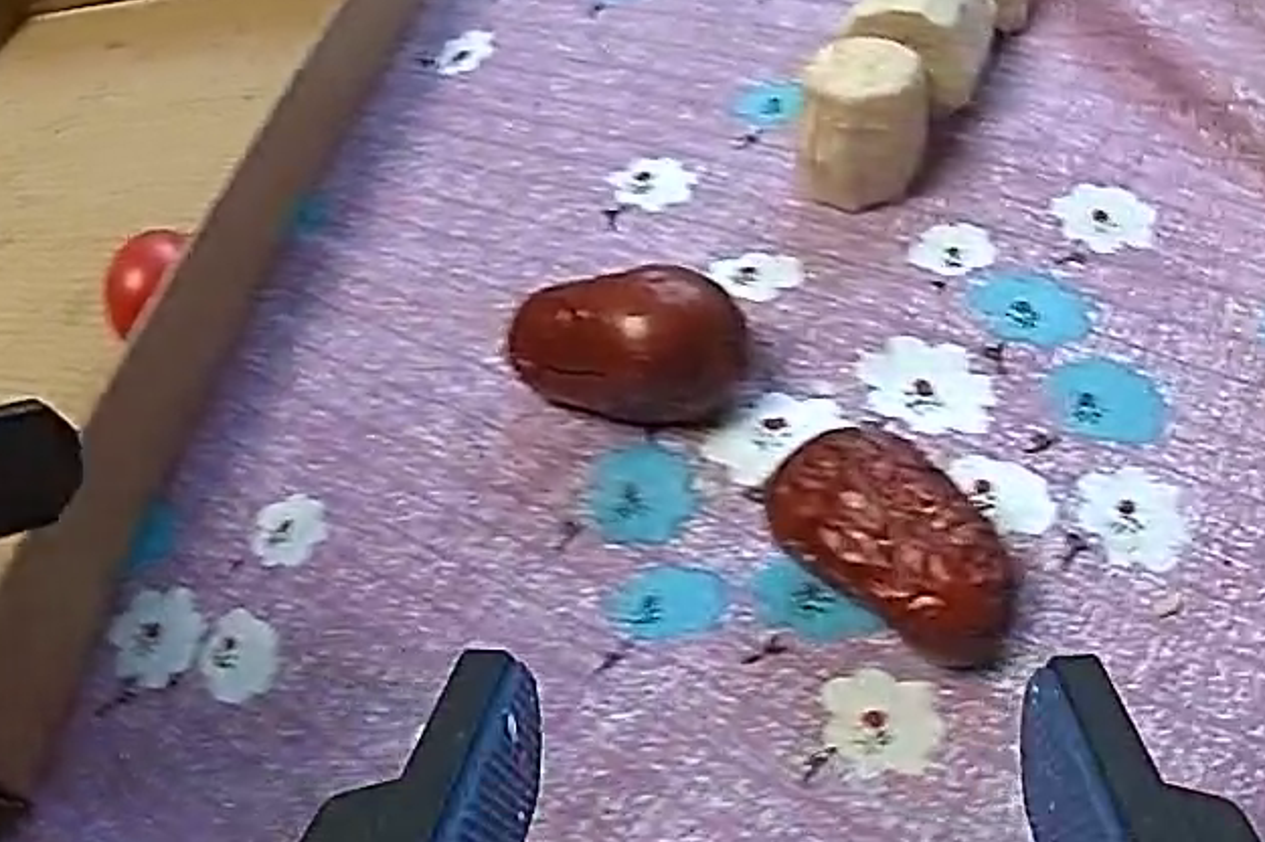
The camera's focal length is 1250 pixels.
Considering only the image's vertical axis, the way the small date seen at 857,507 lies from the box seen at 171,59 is down.
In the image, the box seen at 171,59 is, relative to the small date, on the left.
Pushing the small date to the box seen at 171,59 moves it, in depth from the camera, farther
